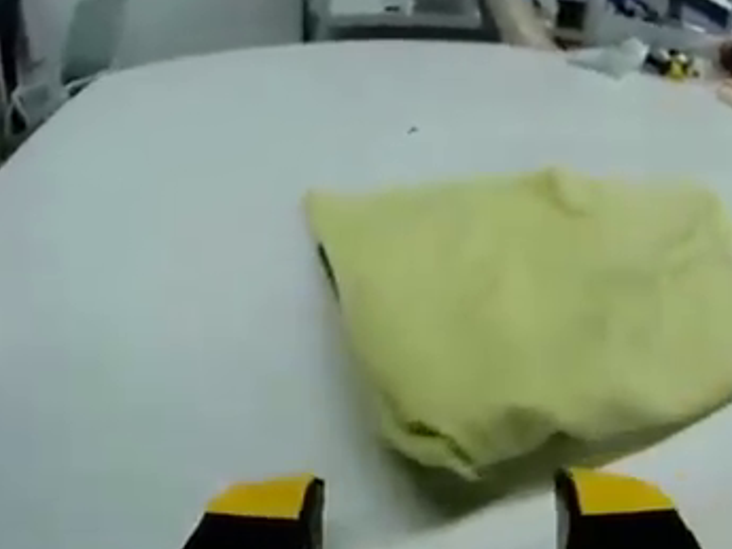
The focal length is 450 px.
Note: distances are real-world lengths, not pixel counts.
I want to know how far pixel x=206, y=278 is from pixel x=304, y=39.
2.465 m

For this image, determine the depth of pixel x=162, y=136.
0.425 m

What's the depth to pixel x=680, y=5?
2.540 m

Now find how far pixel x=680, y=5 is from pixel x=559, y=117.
3.679 m

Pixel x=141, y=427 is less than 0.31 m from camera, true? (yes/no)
yes

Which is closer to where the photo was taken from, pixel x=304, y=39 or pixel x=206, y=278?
pixel x=206, y=278

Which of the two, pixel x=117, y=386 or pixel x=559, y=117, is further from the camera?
pixel x=559, y=117

